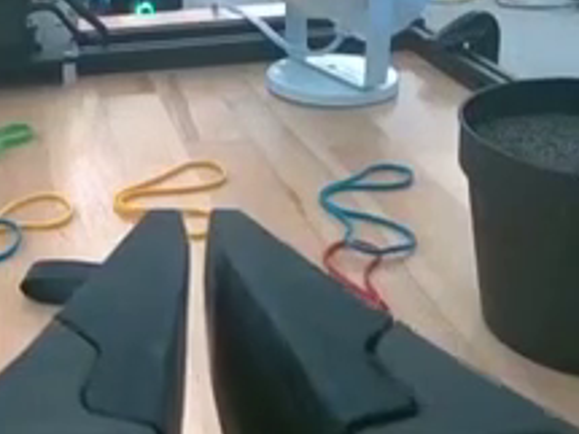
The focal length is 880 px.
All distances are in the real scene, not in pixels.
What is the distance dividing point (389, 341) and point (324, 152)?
0.538m

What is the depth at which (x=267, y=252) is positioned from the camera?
3.67 inches

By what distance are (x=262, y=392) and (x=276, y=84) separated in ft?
2.067

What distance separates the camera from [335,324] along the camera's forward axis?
3.05 inches

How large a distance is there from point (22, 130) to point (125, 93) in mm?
109

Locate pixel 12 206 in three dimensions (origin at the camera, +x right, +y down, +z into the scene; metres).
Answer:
(-0.170, -0.006, 0.520)

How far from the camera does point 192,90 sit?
0.717 m

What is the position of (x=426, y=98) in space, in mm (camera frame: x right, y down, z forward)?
(103, -93, 710)

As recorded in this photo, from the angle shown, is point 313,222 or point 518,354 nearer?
point 518,354

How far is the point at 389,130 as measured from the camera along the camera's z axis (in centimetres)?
65.0

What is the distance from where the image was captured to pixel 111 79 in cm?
73.2

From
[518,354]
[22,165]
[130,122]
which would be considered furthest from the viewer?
[130,122]

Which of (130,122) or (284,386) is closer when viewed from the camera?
(284,386)

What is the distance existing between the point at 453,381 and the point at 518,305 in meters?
0.347

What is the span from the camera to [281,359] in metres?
0.079

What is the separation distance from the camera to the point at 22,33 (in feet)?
2.318

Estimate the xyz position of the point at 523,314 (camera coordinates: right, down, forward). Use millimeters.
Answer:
(96, 40, 405)

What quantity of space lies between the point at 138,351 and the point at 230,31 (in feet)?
2.454

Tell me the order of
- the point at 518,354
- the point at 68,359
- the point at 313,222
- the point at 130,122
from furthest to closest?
1. the point at 130,122
2. the point at 313,222
3. the point at 518,354
4. the point at 68,359

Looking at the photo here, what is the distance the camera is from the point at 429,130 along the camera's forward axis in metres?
0.652

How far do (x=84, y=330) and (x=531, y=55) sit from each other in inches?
126.55

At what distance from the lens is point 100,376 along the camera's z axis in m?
0.065
